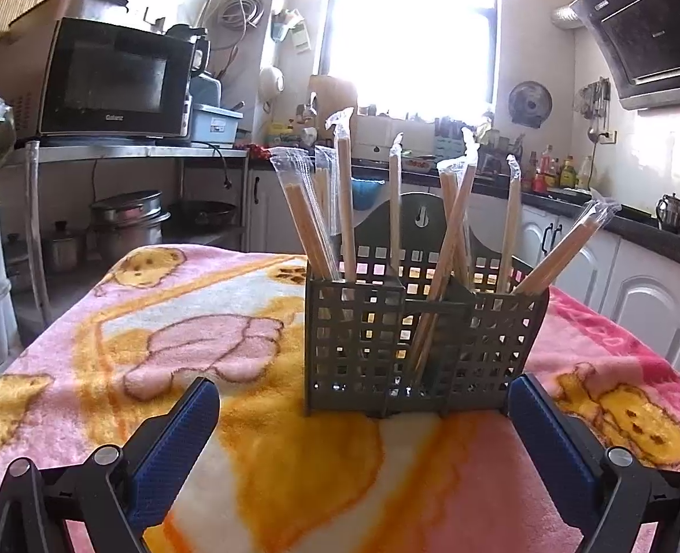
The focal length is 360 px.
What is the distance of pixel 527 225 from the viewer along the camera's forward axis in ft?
4.417

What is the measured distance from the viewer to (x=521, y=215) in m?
1.411

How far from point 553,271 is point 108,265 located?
105.1 cm

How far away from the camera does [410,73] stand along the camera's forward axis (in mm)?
1964

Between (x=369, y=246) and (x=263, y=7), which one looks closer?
(x=369, y=246)

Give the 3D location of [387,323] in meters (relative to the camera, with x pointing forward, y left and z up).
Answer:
(0.235, -0.032, -0.031)

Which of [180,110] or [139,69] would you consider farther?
[180,110]

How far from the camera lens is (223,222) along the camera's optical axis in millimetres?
1475

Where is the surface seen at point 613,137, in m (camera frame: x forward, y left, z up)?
(1.355, -1.414, 0.744)

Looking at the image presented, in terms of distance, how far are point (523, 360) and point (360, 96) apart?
213.9 centimetres

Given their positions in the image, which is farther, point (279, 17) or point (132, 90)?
point (279, 17)

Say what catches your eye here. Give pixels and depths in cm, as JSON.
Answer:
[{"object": "caddy", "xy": [417, 350], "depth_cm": 24.6}]

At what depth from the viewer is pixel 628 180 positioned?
125.3cm

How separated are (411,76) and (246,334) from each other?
215.2 centimetres

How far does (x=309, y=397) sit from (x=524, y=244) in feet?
4.594

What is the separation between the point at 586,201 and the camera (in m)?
1.004

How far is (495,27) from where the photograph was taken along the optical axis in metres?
1.776

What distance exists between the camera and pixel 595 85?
1445 millimetres
